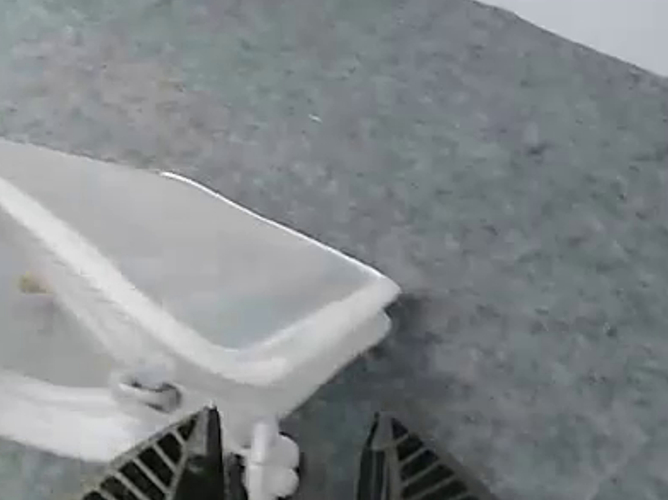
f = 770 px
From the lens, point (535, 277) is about 0.355 m away.
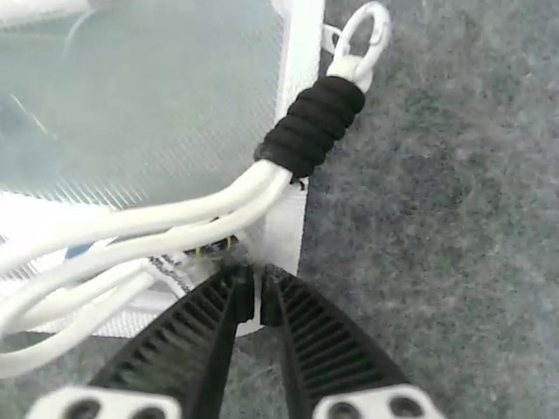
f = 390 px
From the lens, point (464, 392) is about 0.144 m away.
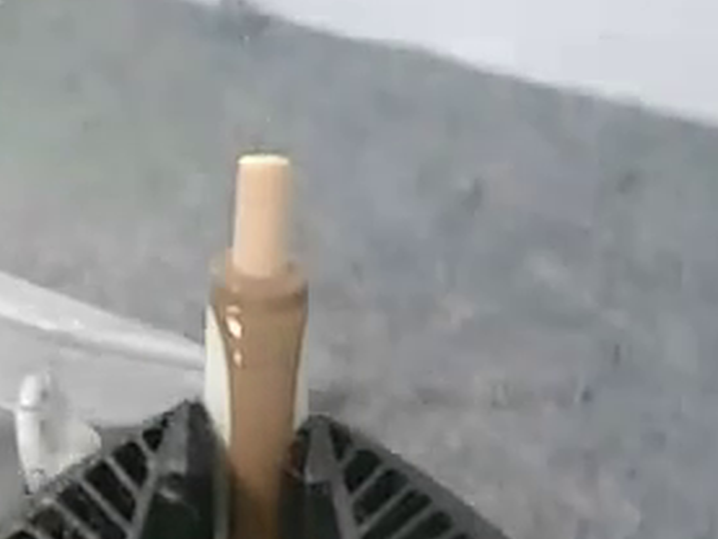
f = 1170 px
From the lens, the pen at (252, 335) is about 0.115 m away.
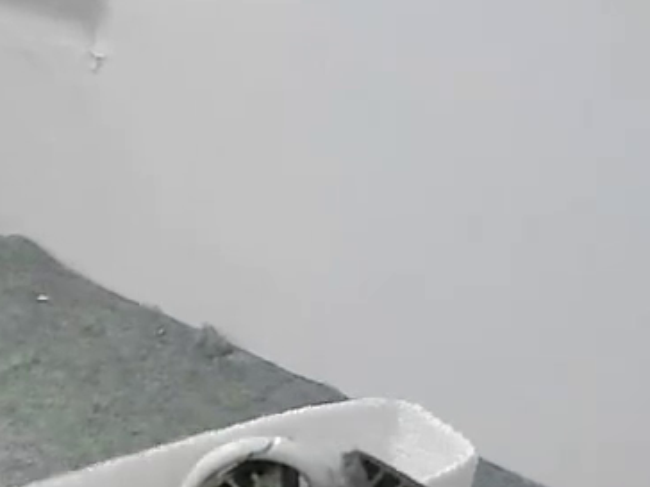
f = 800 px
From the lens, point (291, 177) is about 0.568 m away.
